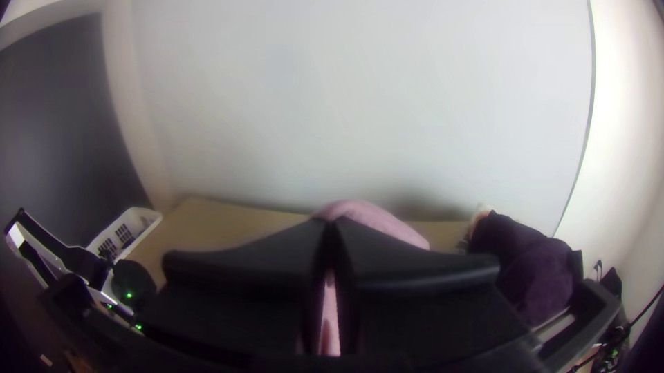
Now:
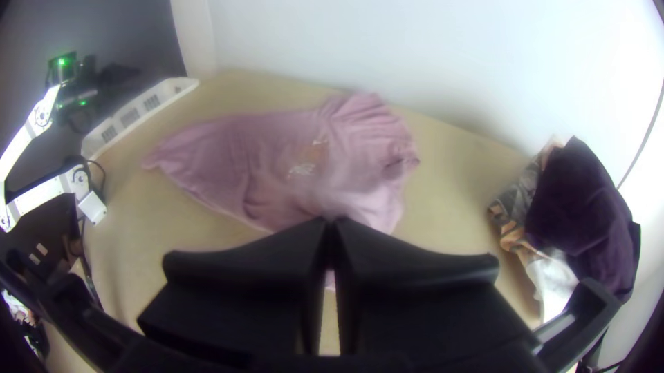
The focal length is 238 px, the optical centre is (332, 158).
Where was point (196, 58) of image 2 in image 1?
[153, 184]
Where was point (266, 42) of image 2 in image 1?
[213, 170]
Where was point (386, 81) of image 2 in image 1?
[326, 192]
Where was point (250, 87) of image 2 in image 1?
[210, 221]
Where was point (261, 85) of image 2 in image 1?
[219, 219]
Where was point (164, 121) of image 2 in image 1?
[144, 262]
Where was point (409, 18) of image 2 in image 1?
[331, 133]
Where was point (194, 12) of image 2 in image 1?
[142, 137]
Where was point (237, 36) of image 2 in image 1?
[186, 164]
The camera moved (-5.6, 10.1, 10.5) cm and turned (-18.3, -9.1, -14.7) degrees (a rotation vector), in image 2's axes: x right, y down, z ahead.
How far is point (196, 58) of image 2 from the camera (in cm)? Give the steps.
In image 1: (153, 184)
Lens distortion: too large to triangulate
Depth by eye ≈ 125.1 cm
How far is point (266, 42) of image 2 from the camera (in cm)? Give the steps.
In image 1: (213, 170)
Lens distortion: too large to triangulate
Depth by eye ≈ 85.3 cm
